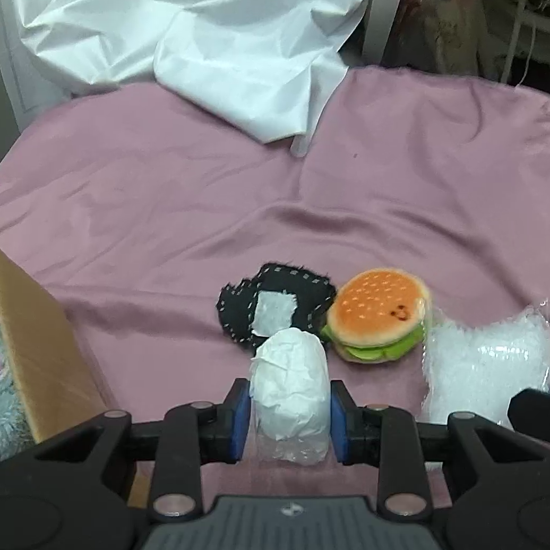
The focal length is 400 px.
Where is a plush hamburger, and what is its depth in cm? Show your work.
Position in the image: (377, 315)
Endpoints: (326, 316), (431, 316)
Span in the image = 431 - 326 = 105 px
Real span ~ 5.5 cm
Distance from the camera = focal length * real span / span in the image = 400 * 5.5 / 105 = 21.0 cm
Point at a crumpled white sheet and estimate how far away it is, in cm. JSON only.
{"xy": [209, 32], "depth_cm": 45.4}
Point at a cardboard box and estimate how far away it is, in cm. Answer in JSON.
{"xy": [28, 333], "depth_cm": 14.6}
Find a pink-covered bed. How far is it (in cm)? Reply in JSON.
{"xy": [454, 195], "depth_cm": 27.6}
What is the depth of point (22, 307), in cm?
15.5
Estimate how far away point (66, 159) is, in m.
0.352
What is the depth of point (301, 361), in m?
0.137
